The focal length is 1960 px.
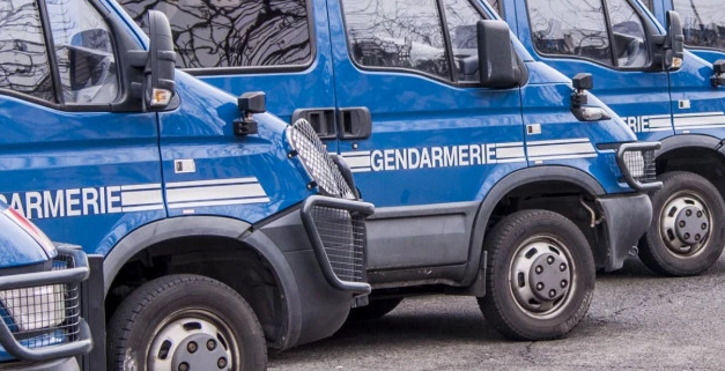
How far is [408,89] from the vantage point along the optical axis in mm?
9647

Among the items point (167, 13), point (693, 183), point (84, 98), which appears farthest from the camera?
point (693, 183)

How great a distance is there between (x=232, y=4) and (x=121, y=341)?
2.35m

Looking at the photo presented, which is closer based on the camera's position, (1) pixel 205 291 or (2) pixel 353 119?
(1) pixel 205 291

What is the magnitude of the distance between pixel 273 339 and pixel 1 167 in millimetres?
1391

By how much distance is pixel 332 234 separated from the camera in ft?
26.1

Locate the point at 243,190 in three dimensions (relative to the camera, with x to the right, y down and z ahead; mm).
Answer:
(-461, 18, 7634)

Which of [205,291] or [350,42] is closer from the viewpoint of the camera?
[205,291]

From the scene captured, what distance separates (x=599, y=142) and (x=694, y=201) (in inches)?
115

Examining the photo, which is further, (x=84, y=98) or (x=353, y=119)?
(x=353, y=119)

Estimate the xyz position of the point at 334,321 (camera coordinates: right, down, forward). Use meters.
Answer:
(-0.11, 0.56, 8.03)

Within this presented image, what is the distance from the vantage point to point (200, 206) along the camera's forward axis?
24.7ft

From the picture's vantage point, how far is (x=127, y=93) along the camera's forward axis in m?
7.26

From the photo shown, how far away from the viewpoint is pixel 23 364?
5.51 m

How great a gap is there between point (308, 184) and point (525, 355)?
2.30 meters

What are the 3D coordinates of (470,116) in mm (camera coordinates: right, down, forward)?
(541, -350, 9854)

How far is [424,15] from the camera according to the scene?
381 inches

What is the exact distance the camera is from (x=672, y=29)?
40.3 feet

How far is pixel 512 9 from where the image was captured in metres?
11.9

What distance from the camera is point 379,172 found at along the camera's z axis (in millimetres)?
9590

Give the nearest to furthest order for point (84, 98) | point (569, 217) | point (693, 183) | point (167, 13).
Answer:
point (84, 98) → point (167, 13) → point (569, 217) → point (693, 183)

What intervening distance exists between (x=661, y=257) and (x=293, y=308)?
18.1 feet

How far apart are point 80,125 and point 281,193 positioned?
91cm
